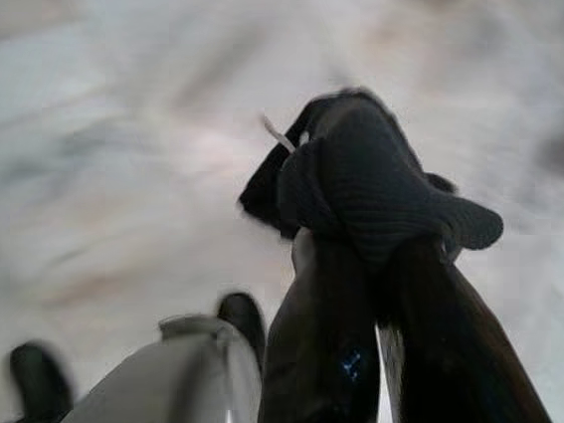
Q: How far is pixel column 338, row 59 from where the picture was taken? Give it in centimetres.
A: 70.4
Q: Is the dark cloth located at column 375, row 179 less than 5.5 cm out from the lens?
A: no
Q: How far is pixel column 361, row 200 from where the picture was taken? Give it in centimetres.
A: 7.4
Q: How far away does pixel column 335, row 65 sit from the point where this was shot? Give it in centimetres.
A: 70.1
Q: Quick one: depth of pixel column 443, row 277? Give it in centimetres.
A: 6.3
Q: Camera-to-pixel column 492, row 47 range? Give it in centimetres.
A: 74.9
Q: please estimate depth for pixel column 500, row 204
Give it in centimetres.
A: 69.7
